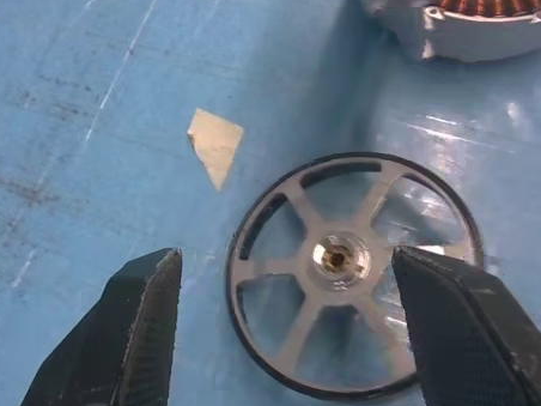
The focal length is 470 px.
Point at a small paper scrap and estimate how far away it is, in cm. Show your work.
Location: (213, 145)
Opposite edges: (190, 141), (234, 158)
Size in pixels = sqrt((234 - 190)**2 + (158 - 141)**2) = 47 px
Physical size ~ 2.1 cm
Depth = focal length * physical size / size in pixels = 470 * 2.1 / 47 = 21.0 cm
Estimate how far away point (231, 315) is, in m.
0.173
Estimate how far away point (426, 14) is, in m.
0.162
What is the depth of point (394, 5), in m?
0.123
